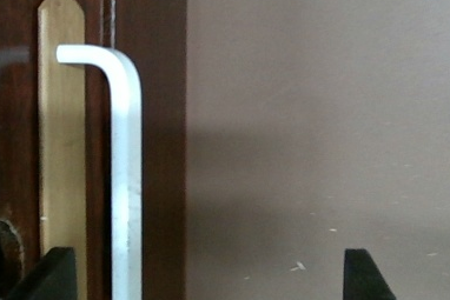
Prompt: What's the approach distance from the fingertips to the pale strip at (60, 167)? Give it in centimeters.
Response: 1.8 centimeters along the approach axis.

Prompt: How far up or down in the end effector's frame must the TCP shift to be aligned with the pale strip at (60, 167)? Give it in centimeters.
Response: Shift 3.4 centimeters up.

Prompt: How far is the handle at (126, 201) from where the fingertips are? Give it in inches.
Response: roughly 1.6 inches

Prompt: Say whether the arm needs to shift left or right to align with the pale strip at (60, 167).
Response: The answer is left.

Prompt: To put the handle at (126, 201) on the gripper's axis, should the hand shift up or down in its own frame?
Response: It's up in the gripper's frame.

